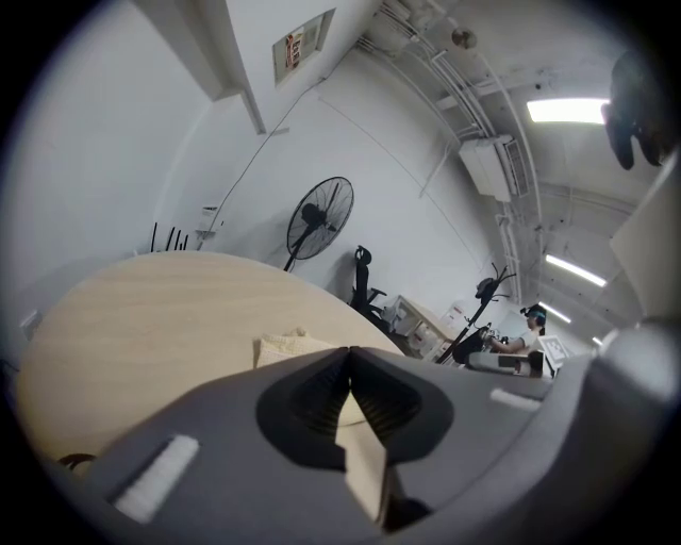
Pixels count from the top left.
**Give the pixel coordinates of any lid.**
The camera can't see the lid from here.

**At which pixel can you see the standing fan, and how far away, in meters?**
[314, 218], 1.25 meters

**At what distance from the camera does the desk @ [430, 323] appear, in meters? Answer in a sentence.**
Seen from the camera, the desk @ [430, 323] lies at a depth of 1.79 meters.

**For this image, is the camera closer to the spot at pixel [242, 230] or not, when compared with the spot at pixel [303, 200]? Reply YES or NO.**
NO

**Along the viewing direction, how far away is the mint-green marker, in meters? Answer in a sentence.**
I can't tell, because I don't see any mint-green marker.

